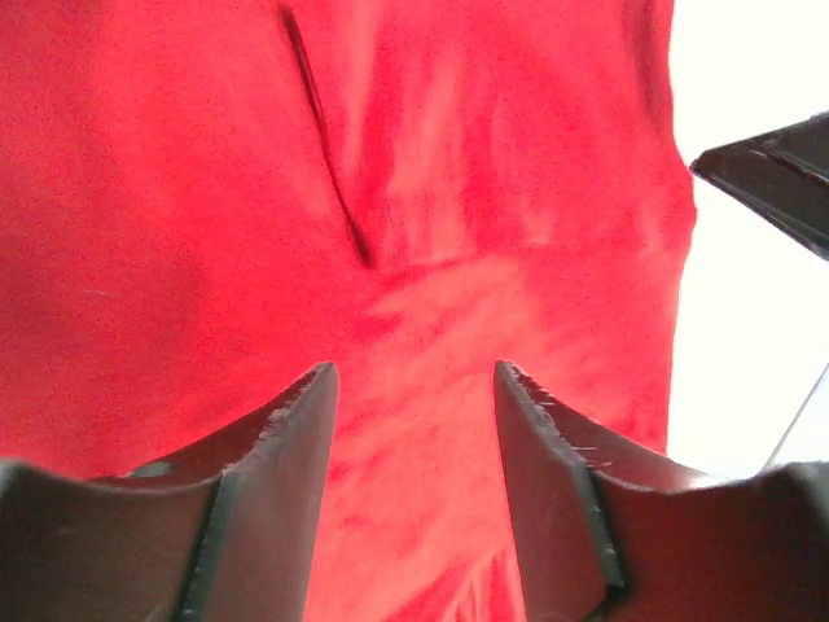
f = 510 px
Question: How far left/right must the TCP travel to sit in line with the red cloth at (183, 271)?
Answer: Left 72 millimetres

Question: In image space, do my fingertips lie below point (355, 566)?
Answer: No

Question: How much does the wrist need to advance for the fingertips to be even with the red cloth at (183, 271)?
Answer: 30 millimetres

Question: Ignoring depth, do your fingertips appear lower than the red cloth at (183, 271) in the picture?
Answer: Yes

